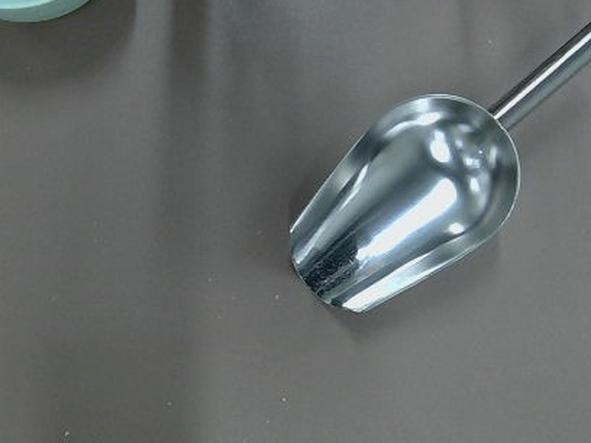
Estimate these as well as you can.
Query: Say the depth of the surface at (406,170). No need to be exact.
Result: 42 cm, roughly.
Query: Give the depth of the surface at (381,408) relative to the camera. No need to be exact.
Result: Looks like 41 cm.
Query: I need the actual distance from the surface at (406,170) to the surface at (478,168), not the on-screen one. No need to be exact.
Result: It's about 4 cm.
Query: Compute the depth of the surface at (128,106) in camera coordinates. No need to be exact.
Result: That's 44 cm.
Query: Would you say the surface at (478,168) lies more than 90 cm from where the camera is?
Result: no
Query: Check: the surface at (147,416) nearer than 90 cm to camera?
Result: yes
